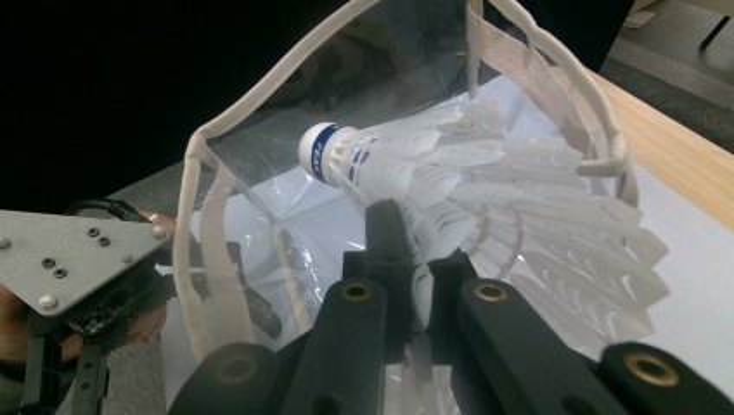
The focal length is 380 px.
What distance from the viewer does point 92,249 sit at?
0.609ft

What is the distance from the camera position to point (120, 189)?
1.380m

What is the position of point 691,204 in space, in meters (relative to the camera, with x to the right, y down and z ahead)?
(0.299, -0.002, 0.343)

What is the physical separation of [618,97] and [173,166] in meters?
1.460

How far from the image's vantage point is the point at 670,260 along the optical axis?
31.5cm

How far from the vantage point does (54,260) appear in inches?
7.05

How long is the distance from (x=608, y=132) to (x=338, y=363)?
16.0cm

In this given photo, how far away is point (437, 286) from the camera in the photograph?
0.258 feet

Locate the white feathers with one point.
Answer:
[483, 208]

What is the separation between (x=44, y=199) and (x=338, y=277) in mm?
1401

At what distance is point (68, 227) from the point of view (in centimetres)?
18.6

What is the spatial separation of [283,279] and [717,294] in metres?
0.363

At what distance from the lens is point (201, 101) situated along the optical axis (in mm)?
1216

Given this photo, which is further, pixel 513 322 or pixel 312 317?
pixel 312 317

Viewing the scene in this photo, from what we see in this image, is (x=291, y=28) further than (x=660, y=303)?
Yes

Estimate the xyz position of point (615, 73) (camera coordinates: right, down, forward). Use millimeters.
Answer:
(984, -528, 1474)

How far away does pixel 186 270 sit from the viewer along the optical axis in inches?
7.94

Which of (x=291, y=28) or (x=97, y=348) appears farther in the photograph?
(x=291, y=28)
